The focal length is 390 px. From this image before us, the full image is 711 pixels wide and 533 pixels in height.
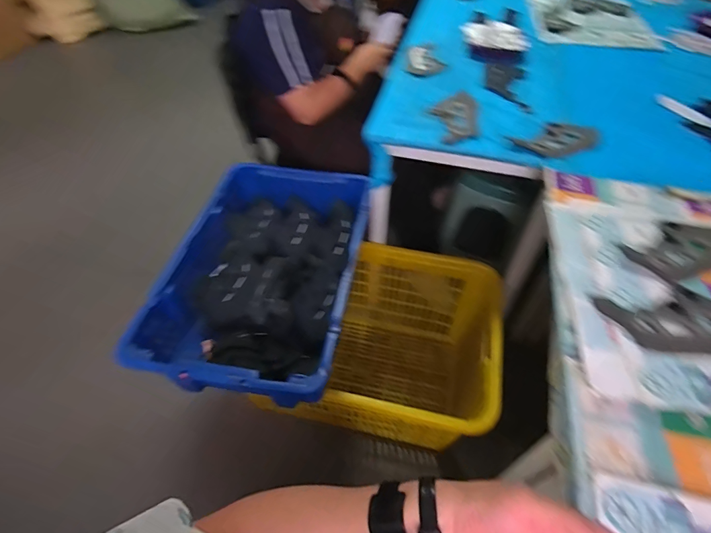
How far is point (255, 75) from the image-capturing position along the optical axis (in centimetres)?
136.9

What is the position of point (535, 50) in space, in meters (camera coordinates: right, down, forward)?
(0.561, -0.669, 1.193)

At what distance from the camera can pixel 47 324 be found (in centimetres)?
154.8

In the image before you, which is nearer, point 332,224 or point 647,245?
point 647,245

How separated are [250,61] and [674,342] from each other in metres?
1.38

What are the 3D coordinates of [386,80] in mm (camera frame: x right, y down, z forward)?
(91, -543, 1140)

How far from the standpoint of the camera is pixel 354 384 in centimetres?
136.8

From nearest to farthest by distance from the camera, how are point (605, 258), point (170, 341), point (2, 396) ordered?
point (605, 258) → point (170, 341) → point (2, 396)

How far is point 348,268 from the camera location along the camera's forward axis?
36.85 inches

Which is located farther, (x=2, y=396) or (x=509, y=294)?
(x=2, y=396)

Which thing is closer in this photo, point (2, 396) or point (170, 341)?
point (170, 341)

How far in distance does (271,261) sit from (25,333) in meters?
1.09

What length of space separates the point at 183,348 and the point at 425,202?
3.190ft

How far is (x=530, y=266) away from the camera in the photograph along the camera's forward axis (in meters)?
1.05

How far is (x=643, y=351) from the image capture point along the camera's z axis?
0.54 m

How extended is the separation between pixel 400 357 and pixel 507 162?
2.607ft

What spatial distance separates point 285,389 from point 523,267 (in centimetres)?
70.6

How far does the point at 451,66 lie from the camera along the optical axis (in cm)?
115.9

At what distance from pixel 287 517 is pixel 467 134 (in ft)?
2.81

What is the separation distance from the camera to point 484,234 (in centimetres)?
147.8

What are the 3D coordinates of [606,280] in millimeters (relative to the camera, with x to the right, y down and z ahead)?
(420, 24, 635)

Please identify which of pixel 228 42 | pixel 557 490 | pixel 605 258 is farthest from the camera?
pixel 228 42

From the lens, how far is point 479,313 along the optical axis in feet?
3.93
